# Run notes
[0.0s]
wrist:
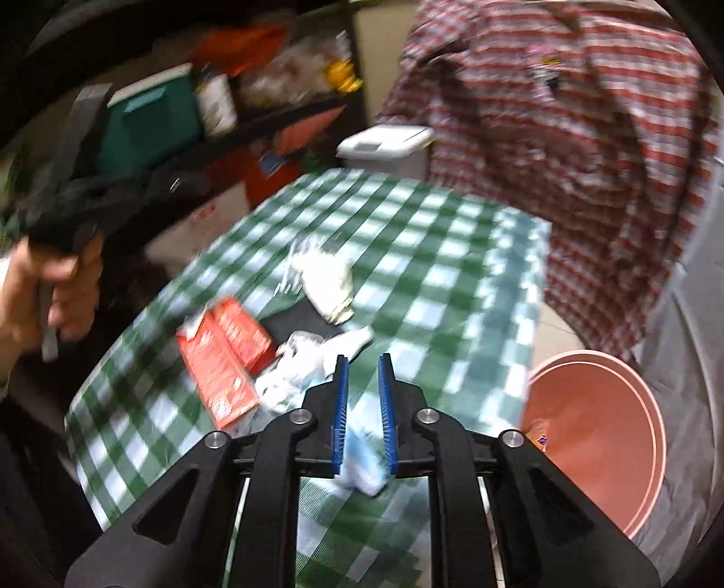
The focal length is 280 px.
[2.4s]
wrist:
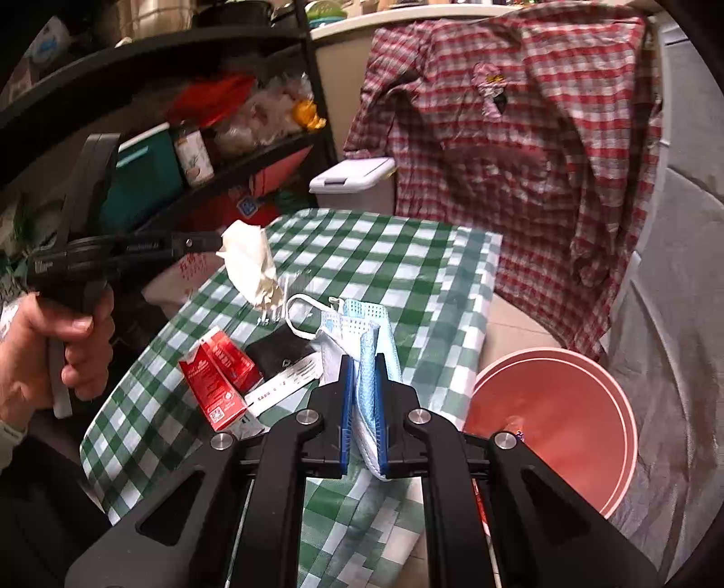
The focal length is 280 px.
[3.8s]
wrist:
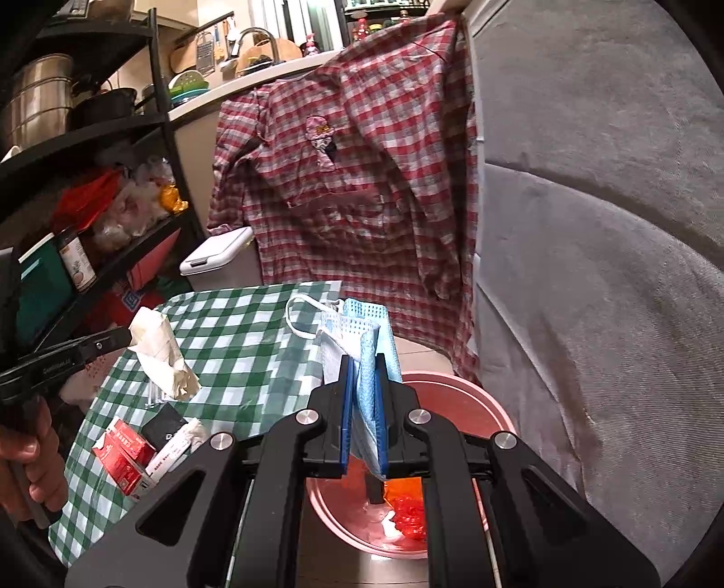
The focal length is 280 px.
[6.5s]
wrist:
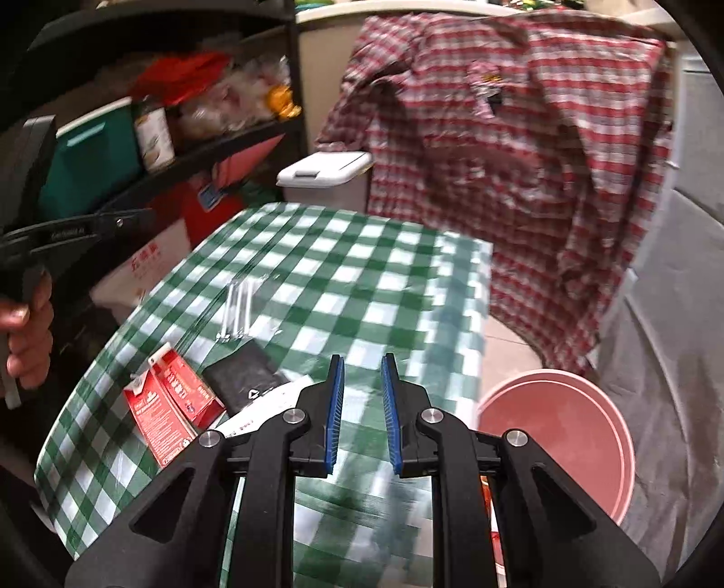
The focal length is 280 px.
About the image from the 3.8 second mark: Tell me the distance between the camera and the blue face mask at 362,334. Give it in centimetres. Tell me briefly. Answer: Roughly 13.5 cm from the viewpoint.
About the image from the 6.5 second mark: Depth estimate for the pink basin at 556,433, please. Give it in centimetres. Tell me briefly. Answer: Somewhere near 29.7 cm.
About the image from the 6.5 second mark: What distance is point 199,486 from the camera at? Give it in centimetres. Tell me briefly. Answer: Close to 4.5 cm.
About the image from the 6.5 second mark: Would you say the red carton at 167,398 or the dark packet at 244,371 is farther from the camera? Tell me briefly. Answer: The dark packet is the farther one.
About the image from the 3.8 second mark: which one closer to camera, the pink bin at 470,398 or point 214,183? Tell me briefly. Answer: The pink bin at 470,398, I think.
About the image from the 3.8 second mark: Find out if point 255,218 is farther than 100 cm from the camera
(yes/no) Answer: No.
